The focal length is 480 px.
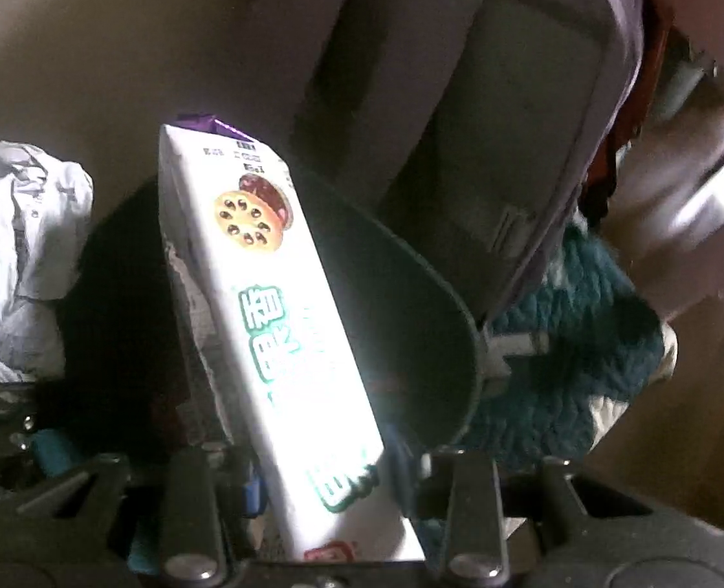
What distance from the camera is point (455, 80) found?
274mm

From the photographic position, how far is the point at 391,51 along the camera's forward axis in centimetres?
27.8

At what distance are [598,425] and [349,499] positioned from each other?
0.457 m

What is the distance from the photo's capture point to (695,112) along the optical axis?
1187 mm

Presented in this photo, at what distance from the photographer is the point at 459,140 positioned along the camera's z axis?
0.304 metres

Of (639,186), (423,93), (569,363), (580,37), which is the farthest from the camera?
(639,186)

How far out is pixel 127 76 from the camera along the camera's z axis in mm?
364

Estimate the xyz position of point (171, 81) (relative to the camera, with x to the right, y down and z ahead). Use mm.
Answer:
(-175, -203, 401)

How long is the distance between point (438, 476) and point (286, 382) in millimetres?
41

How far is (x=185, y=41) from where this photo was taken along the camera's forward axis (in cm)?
37.7

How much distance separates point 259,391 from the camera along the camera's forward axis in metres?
0.107

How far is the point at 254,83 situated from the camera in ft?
1.093

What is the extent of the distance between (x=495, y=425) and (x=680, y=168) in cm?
109.6

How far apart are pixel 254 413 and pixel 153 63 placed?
392 mm

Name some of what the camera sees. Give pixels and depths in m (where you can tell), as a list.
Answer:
- grey-purple backpack (508, 102): 0.270 m
- white biscuit box (268, 315): 0.118 m
- teal quilted cloth (592, 354): 0.492 m
- bag (16, 257)
- dark bin (411, 315)

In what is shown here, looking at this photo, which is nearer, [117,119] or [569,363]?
[117,119]

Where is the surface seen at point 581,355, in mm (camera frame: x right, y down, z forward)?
(241, 65, 491)

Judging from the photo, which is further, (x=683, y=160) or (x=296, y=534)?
(x=683, y=160)
